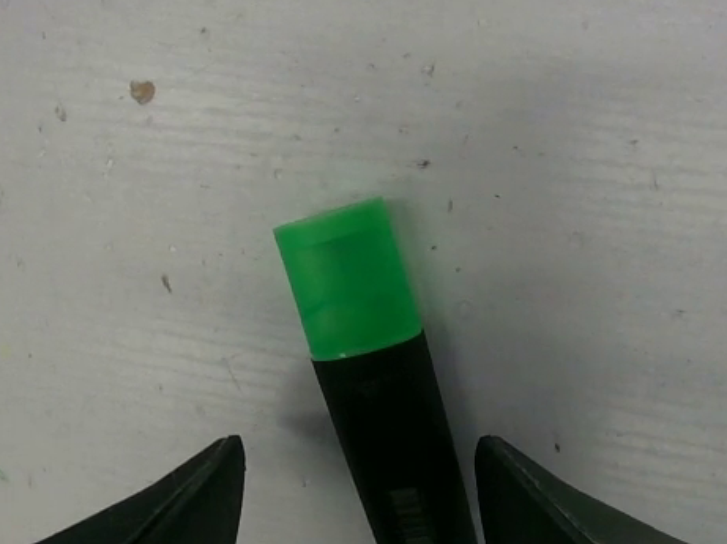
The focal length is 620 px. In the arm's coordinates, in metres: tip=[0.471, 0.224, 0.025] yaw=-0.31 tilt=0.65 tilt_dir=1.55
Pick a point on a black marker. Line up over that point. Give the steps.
Black marker: pixel (339, 253)
Spot straight below the gripper: (358, 420)
Offset right in the picture ≈ -0.002 m
Offset up in the picture ≈ 0.040 m
Picture right, in the arm's axes = (cos(yaw), sin(yaw)) = (cos(-0.31), sin(-0.31)) = (0.952, -0.305)
Picture up, in the arm's axes = (-sin(yaw), cos(yaw)) = (0.305, 0.952)
Move = offset right · picture right + offset up · picture up = -0.002 · (0.952, -0.305) + 0.040 · (0.305, 0.952) = (0.010, 0.039) m
Target = tip + move = (0.471, 0.224) + (0.010, 0.039) = (0.481, 0.263) m
Distance to move = √(0.010² + 0.039²) = 0.040 m
Already lined up (within 0.02 m)? 0.040 ≥ 0.02, so no
